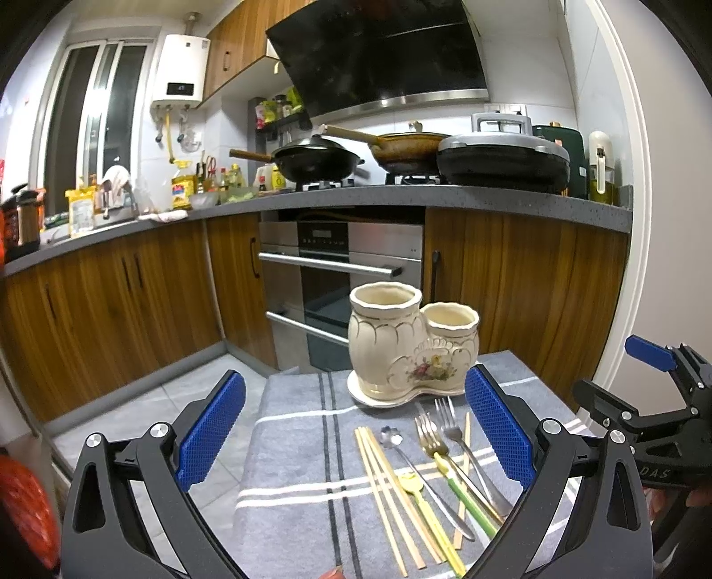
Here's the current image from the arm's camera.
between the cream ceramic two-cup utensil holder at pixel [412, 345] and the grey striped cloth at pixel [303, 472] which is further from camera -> cream ceramic two-cup utensil holder
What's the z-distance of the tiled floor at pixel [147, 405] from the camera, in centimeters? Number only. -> 90.0
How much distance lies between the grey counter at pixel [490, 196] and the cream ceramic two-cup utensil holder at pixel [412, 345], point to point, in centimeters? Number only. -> 32.4
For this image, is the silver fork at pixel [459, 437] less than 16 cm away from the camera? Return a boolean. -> false
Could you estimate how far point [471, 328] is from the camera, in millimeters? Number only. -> 308
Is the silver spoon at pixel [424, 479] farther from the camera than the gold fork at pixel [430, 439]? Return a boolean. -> false
